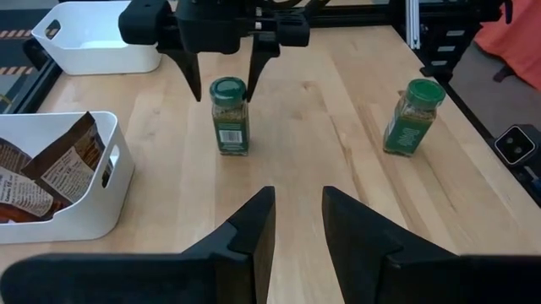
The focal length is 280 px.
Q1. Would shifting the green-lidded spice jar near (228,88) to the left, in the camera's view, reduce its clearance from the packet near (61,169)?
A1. yes

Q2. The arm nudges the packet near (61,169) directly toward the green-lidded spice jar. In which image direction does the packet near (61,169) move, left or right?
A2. right

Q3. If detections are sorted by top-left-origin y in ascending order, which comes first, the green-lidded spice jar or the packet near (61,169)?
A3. the green-lidded spice jar

